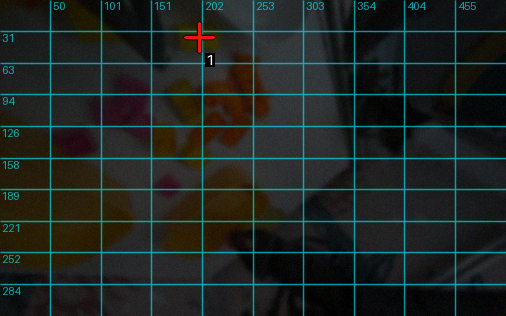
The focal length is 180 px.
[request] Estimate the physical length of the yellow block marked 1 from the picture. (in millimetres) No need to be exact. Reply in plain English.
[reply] The longest visible dimension of the yellow block marked 1 is 48mm.
